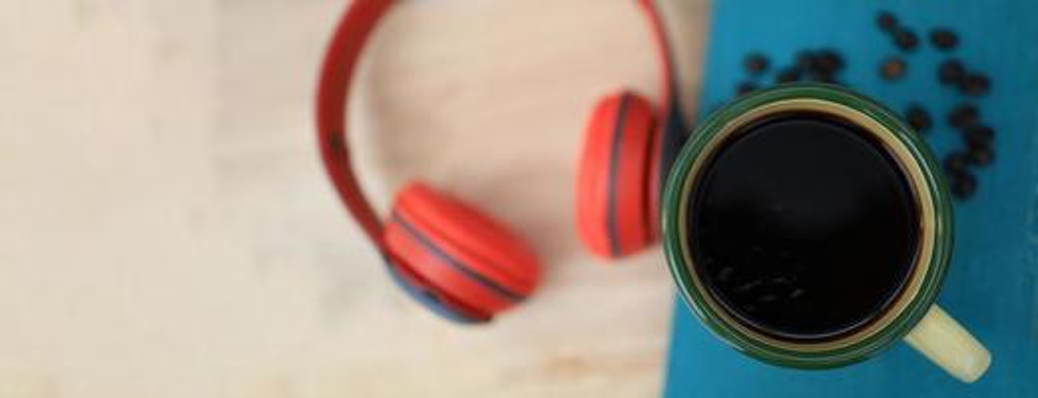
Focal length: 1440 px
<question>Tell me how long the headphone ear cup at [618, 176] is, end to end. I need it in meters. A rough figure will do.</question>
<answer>Approximately 0.06 m.</answer>
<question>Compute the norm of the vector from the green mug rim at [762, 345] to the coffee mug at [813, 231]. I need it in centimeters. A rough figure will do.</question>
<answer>Approximately 4 cm.</answer>
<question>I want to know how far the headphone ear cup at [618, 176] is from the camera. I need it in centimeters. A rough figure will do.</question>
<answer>Approximately 56 cm.</answer>
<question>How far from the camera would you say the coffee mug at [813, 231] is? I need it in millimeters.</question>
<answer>Approximately 469 mm.</answer>
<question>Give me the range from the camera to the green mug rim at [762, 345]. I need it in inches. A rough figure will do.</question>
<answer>Approximately 18 in.</answer>
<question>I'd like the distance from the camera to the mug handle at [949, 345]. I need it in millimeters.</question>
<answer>Approximately 462 mm.</answer>
